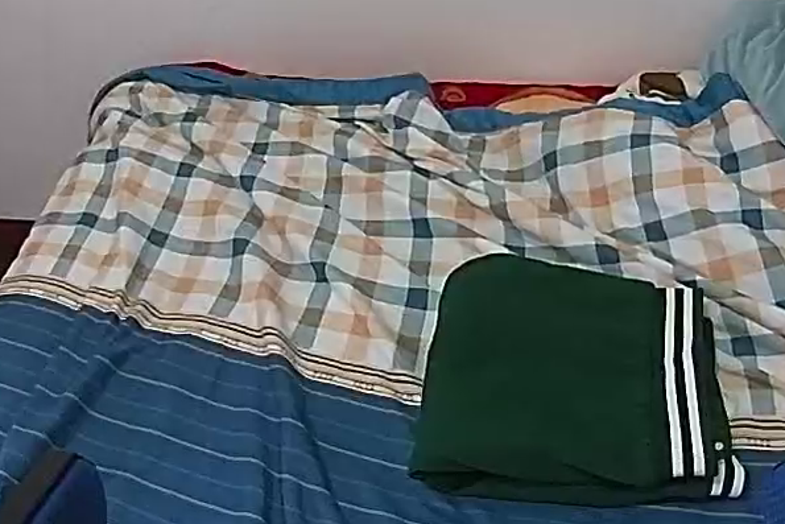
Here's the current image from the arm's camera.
400 mm of clearance, enough for the dark green garment at (562, 379)?
yes

Please report the distance between the lens and the dark green garment at (562, 379). Measure in millimeters.
Maybe 677 mm.

